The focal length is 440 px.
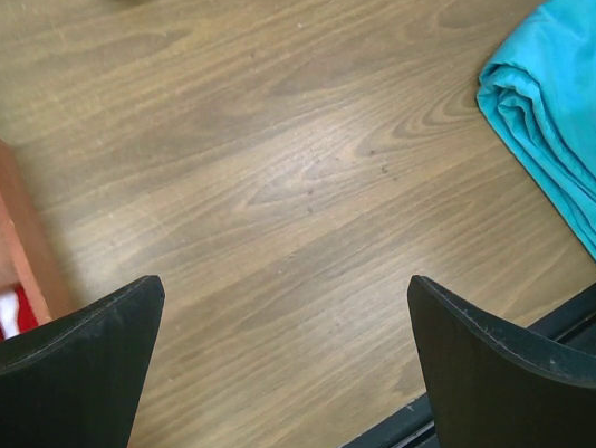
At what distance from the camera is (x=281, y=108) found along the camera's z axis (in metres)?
0.32

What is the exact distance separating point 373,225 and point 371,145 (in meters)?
0.06

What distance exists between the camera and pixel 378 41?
1.146 feet

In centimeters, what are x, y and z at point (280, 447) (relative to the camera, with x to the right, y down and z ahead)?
(-1.2, 15.4, 29.6)

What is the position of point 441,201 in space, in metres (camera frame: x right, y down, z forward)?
(0.114, -0.018, 0.346)

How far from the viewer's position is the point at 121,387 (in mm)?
116

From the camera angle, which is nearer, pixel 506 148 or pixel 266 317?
pixel 266 317

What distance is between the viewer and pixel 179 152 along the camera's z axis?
304 mm

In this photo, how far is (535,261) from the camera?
35.9 centimetres

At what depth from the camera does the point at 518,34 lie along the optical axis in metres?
0.35

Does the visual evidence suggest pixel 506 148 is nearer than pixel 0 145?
No

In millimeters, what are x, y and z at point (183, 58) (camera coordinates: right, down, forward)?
(-81, -117, 312)

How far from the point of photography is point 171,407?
284 mm

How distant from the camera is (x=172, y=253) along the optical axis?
295mm

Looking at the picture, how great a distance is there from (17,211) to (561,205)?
0.40 metres

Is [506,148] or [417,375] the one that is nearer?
[417,375]

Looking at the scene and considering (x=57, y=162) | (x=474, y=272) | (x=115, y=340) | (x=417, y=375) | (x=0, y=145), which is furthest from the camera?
(x=474, y=272)

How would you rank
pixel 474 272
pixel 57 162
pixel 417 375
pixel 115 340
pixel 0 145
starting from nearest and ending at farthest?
pixel 115 340
pixel 0 145
pixel 57 162
pixel 417 375
pixel 474 272

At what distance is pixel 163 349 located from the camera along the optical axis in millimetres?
287

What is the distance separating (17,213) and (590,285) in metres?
0.43

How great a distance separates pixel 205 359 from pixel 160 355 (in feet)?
0.10

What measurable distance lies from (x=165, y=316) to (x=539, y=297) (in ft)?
0.97
